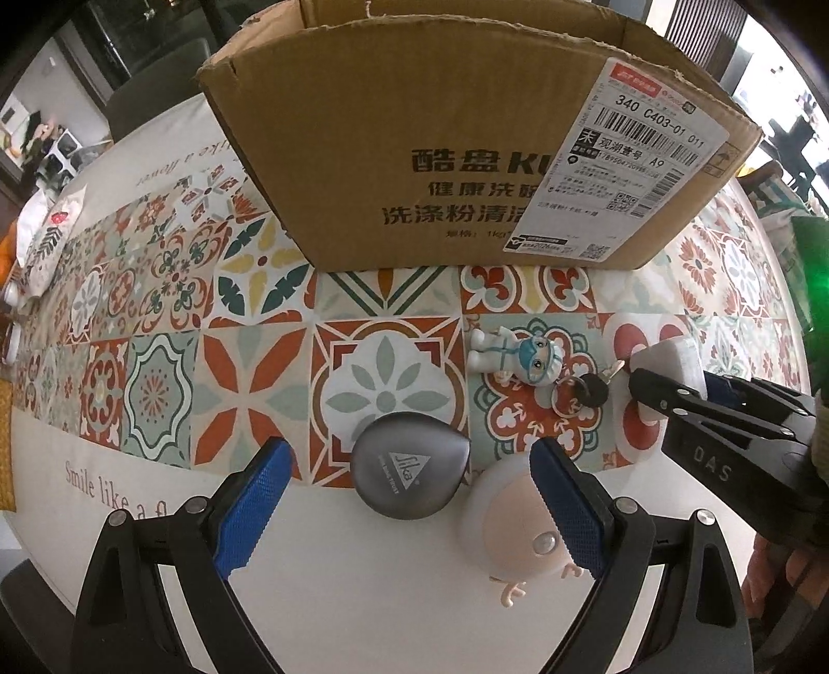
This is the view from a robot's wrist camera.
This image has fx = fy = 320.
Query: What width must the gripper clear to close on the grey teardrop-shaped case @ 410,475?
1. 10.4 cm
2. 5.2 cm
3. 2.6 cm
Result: 2. 5.2 cm
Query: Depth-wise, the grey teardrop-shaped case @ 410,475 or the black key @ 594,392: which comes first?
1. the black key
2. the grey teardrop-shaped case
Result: 2. the grey teardrop-shaped case
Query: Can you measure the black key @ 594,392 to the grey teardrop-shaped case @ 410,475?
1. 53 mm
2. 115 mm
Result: 2. 115 mm
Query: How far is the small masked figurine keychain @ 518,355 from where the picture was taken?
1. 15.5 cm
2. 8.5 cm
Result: 1. 15.5 cm
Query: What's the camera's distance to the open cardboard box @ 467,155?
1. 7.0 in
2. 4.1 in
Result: 2. 4.1 in
